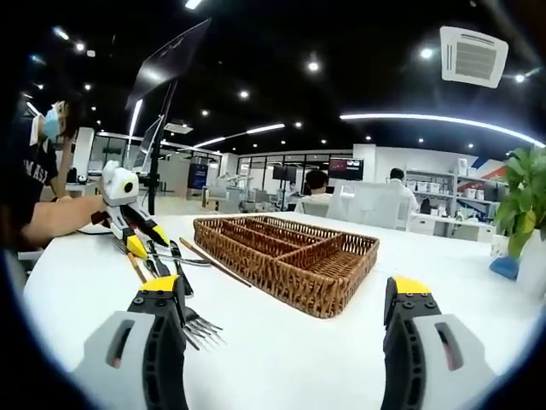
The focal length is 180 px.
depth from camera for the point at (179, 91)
259.8 cm.
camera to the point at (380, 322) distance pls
16.0 cm.
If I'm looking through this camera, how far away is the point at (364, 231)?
75.5 cm.
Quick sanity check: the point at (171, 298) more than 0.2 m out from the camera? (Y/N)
N.
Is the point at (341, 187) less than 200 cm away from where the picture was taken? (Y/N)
Y.
